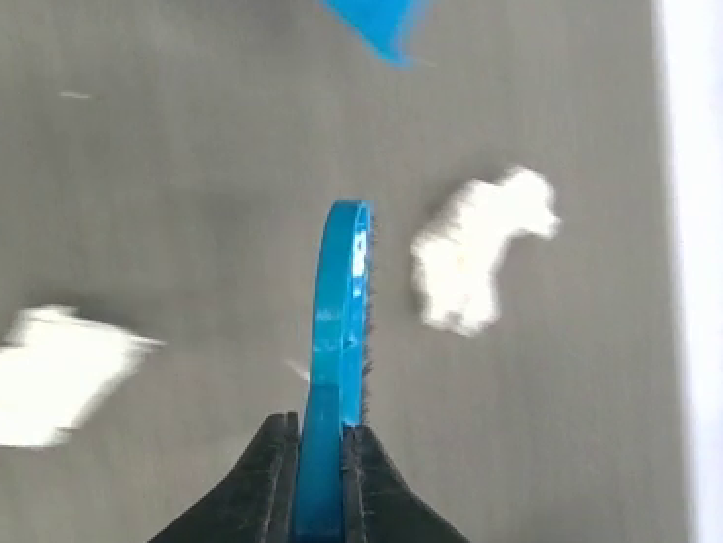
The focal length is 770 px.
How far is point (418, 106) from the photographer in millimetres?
421

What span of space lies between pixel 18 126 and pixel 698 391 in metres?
0.517

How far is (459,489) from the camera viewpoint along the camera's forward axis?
1.448ft

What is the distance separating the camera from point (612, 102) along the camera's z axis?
1.753 feet

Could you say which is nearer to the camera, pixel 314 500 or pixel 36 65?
pixel 314 500

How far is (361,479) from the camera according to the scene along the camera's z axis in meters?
0.104

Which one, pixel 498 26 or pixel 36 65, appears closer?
pixel 36 65

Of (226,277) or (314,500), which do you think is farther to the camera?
(226,277)

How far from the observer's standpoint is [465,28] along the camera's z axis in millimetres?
444

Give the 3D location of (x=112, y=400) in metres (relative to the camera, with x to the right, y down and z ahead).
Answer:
(-0.103, 0.054, 0.312)

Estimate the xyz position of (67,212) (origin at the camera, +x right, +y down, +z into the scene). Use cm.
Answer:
(-11.6, -2.3, 30.2)

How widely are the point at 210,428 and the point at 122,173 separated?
11.7 cm

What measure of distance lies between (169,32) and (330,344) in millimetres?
222

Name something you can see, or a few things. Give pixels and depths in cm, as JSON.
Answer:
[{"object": "thin blue brush", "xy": [336, 322], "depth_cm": 16.1}]

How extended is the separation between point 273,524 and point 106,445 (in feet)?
0.798

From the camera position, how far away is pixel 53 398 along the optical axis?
295 mm

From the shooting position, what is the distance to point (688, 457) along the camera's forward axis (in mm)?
603

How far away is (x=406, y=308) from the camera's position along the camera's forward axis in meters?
0.415
